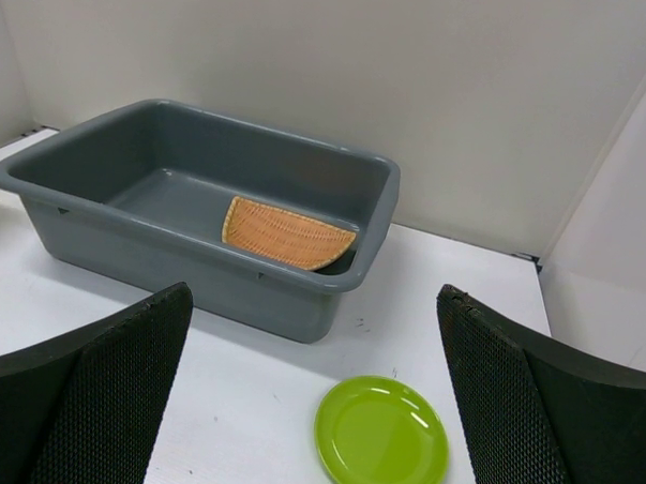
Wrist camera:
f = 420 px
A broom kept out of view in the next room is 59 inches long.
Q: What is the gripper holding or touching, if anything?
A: The gripper isn't holding anything; its fingers are open and empty.
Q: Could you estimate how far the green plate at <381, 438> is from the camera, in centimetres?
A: approximately 47.4 cm
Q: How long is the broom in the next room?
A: 59 inches
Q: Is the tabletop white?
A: Yes, it is white.
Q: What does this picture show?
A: A gripper's two dark fingers reach over a white surface with a round green plate and a large grey bin that has a woven tan item inside.
